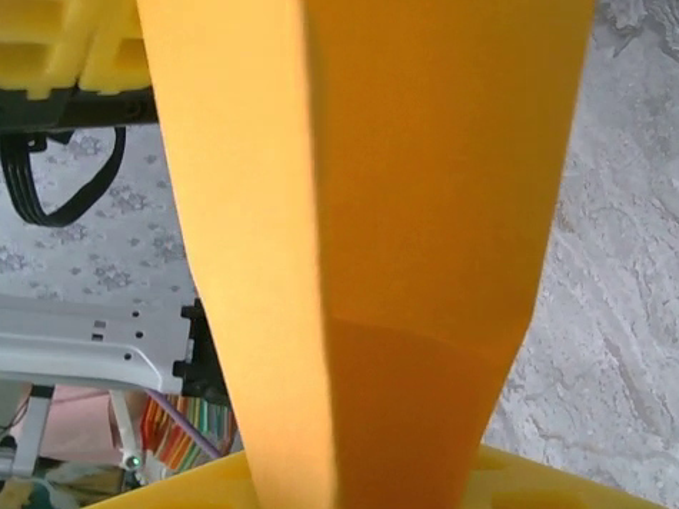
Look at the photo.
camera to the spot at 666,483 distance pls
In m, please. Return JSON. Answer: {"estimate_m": 0.206}
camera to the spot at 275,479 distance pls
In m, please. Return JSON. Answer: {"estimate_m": 0.064}
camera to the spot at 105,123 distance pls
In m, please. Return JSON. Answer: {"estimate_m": 0.127}
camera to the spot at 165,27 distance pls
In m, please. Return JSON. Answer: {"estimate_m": 0.065}
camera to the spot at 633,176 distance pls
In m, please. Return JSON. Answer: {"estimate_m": 0.247}
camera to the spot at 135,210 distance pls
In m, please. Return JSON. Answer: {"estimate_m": 0.727}
